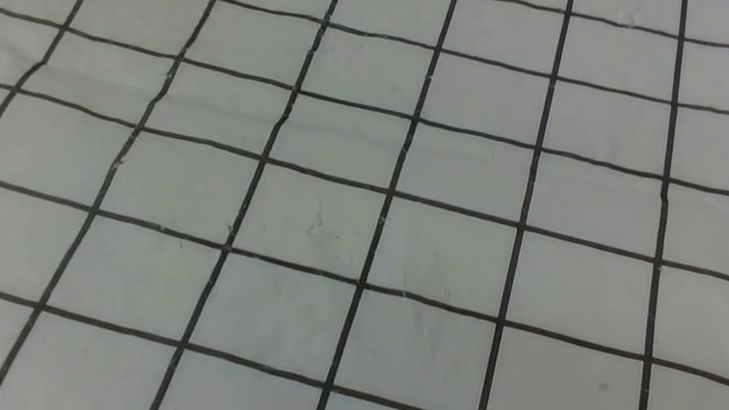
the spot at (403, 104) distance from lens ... 35.0 centimetres
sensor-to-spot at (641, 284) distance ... 30.7 centimetres
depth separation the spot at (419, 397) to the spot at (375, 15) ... 10.5 centimetres
